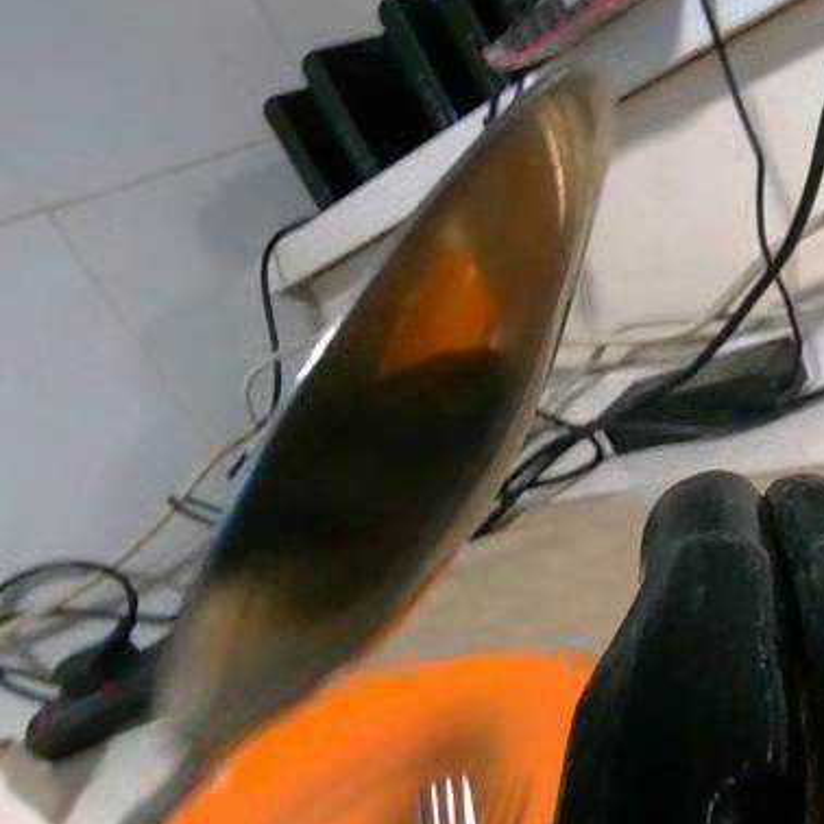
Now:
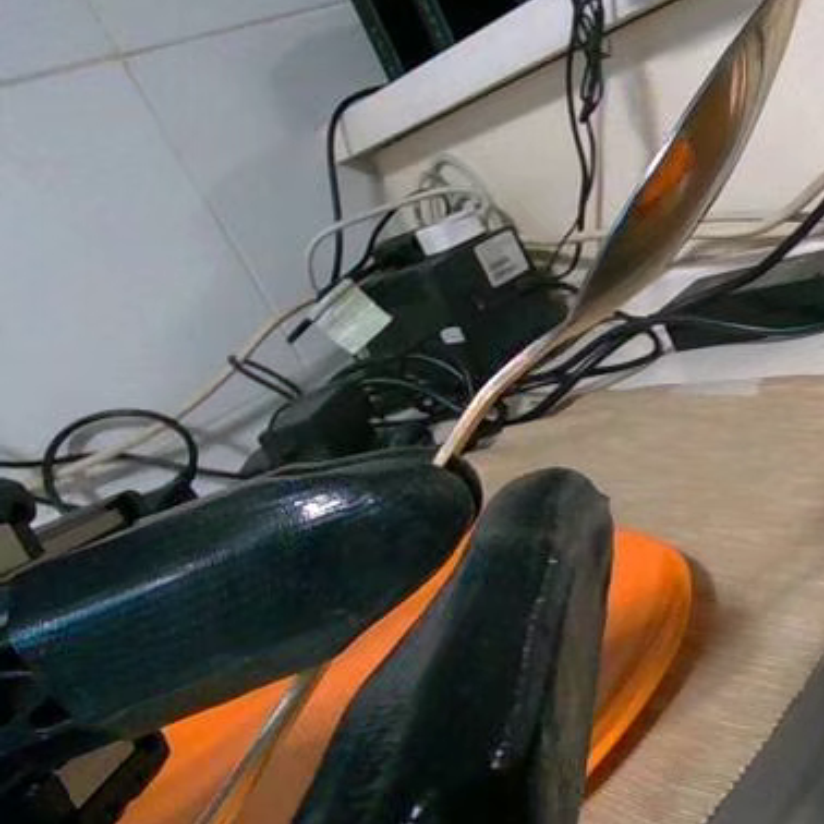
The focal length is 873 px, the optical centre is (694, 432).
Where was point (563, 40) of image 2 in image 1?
hidden
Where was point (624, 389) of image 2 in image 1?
[567, 499]
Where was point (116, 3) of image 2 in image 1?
[41, 160]
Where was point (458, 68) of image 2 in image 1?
[385, 195]
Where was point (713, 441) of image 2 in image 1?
hidden
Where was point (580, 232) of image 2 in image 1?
hidden
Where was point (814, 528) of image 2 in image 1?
hidden
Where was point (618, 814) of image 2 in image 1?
out of view
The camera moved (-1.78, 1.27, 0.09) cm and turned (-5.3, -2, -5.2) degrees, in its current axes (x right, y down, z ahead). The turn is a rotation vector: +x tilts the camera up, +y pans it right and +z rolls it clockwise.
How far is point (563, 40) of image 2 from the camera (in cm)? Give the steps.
In image 1: hidden, so can't triangulate
Estimated depth: about 57.9 cm
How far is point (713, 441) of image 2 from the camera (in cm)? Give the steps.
In image 1: hidden, so can't triangulate
Estimated depth: about 44.3 cm
